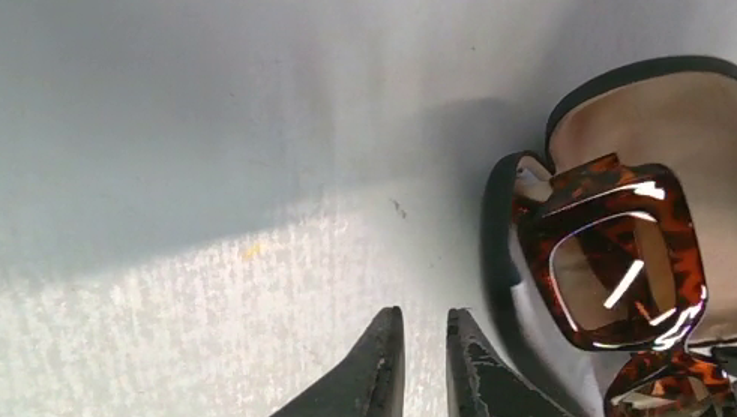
Pixel (191,114) appears at a camera distance of 14.1 cm.
Pixel (219,327) appears at a camera distance of 16.6 cm.
Pixel (177,125) appears at a camera distance of 14.1 cm.
Pixel (89,396) appears at a camera distance of 15.5 cm.
Pixel (506,315) appears at a camera distance of 21.2 cm.
Pixel (406,24) appears at a camera distance of 15.9 cm.
